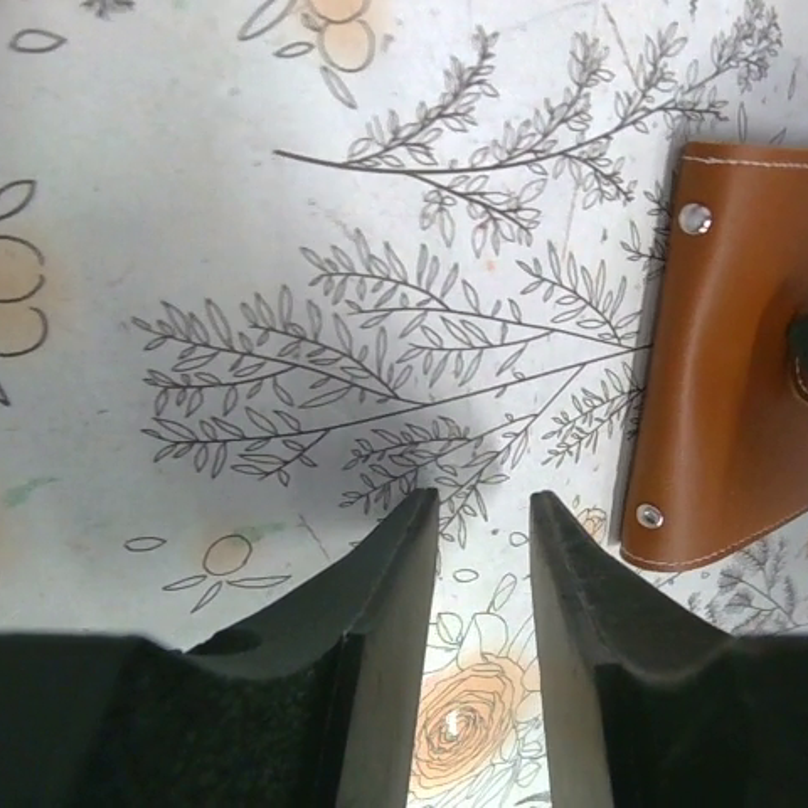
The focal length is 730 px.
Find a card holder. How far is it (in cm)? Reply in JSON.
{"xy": [780, 209], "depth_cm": 16.1}
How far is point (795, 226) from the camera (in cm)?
16.6
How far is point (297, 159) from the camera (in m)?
0.111
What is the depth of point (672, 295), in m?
0.164
